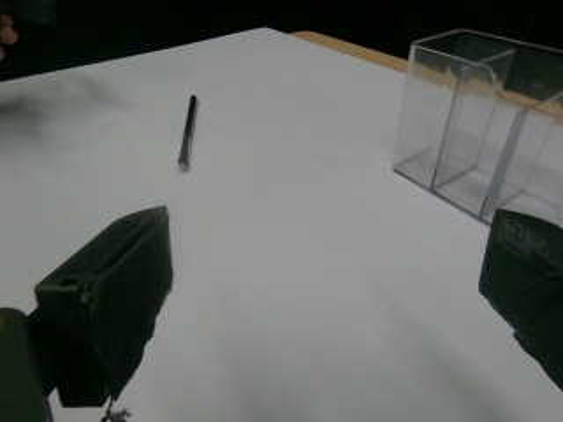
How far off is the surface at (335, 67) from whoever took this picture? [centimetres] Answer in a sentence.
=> The camera is 51.5 centimetres from the surface at (335, 67).
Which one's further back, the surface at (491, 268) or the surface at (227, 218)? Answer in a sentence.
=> The more distant is the surface at (227, 218).
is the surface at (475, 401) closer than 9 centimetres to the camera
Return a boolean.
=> false
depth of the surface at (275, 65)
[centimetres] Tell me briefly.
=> Estimated at 52.9 centimetres.
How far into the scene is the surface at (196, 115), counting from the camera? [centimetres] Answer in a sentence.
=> That's 41.4 centimetres.
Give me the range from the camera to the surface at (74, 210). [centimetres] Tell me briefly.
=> Around 29.2 centimetres.
